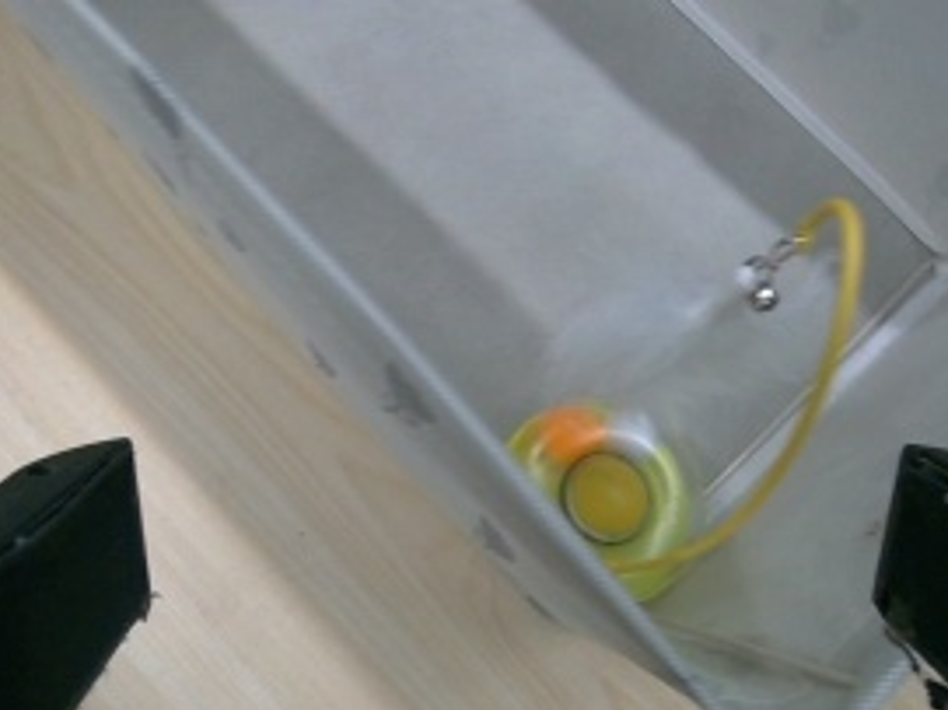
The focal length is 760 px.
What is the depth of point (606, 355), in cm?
37.0
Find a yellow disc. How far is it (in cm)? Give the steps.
Position in the image: (606, 498)
Edge pixels: (576, 466), (638, 527)
Span in pixels = √((638 - 576)² + (527 - 466)²) = 87 px
Physical span ≈ 3.7 cm
Distance from the camera = focal length · physical span / span in pixels = 760 · 3.7 / 87 = 32.3 cm
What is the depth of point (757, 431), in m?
0.36
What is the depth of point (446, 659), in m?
0.35
